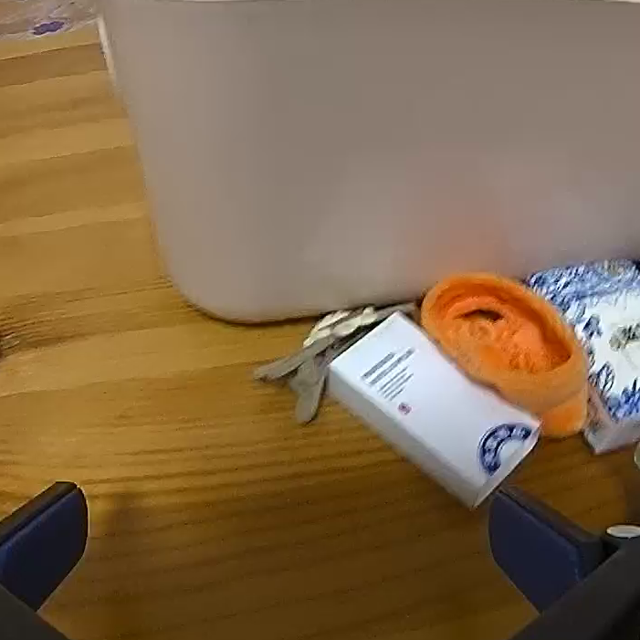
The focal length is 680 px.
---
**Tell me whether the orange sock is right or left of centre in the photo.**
Right

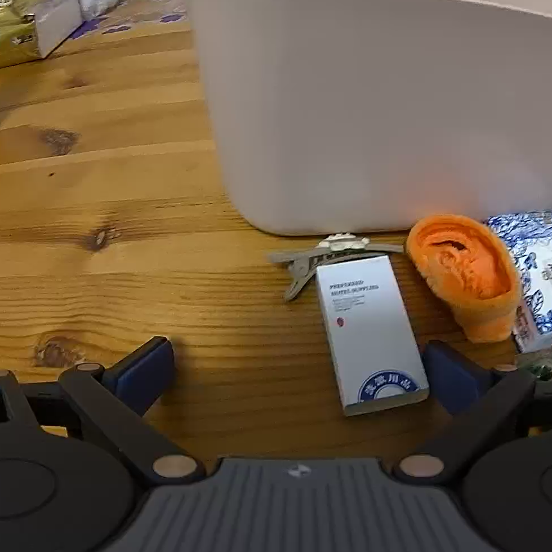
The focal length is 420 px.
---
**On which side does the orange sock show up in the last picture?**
Right

